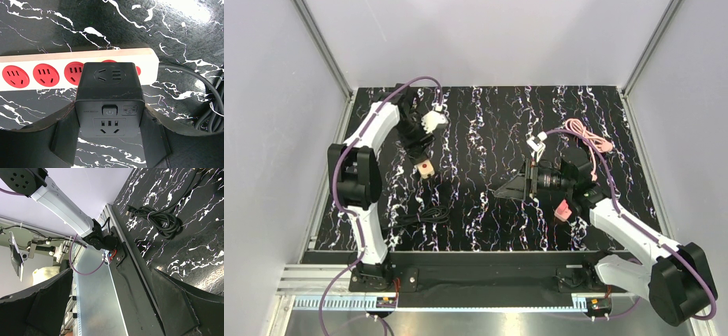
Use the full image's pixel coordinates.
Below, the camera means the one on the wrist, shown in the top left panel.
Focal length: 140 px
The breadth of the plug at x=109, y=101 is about 2.2in.
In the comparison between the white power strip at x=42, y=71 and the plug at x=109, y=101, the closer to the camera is the plug.
